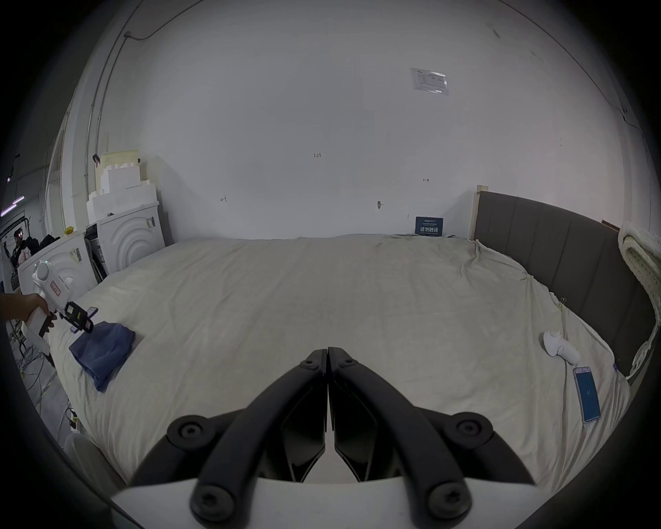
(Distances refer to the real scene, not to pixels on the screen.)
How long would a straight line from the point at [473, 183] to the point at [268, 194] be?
Approx. 1258 mm
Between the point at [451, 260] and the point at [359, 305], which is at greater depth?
The point at [451, 260]
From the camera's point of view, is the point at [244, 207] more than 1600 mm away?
No
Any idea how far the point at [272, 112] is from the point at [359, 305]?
Approx. 1144 mm
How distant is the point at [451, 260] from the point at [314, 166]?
Approx. 840 mm
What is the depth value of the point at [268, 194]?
Approx. 1089 mm
